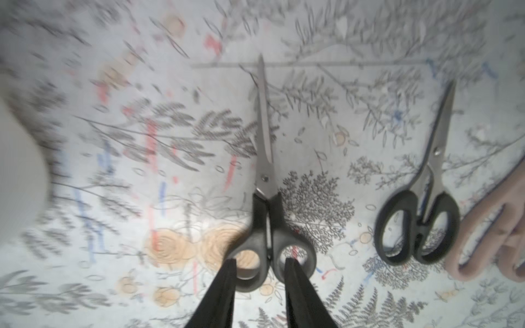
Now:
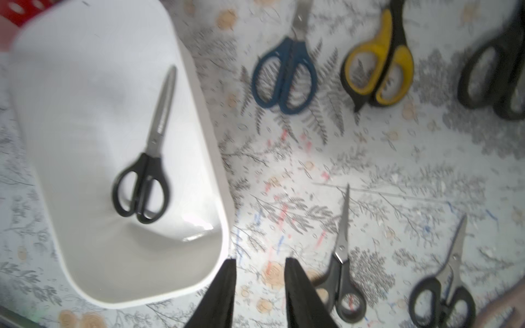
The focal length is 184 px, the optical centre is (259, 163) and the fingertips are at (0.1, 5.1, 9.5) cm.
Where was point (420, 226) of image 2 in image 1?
[386, 113]
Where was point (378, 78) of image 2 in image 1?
out of view
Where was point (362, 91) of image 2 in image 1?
out of view
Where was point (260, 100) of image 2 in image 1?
out of view
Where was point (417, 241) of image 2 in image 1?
[383, 140]
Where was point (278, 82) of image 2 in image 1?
out of view
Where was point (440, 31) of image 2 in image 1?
out of view
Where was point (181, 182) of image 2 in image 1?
out of view
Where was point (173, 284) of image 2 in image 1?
out of view
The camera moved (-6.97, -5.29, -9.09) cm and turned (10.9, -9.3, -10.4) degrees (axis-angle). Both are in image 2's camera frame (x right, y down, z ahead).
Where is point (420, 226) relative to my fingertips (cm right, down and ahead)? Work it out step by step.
In image 1: (386, 113)
Lens distortion: small, but non-square pixels can throw off triangulation
Depth by eye ≈ 19.1 cm
Right of the camera ≈ 16.7 cm
Down from the camera ≈ 6.0 cm
Offset = (right, down, depth) - fingertips = (16.7, 6.0, 19.1) - (0.1, 5.1, 9.5) = (16.6, 0.9, 9.6) cm
Between the fingers? no
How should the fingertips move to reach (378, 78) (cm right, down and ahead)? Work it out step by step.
In image 1: out of view, so can't triangulate
Depth by eye ≈ 17.6 cm
Right of the camera ≈ 11.4 cm
Down from the camera ≈ -7.6 cm
Offset = (right, down, depth) - fingertips = (11.4, -7.6, 17.6) - (0.1, 5.1, 9.5) = (11.3, -12.7, 8.1) cm
Between the fingers? no
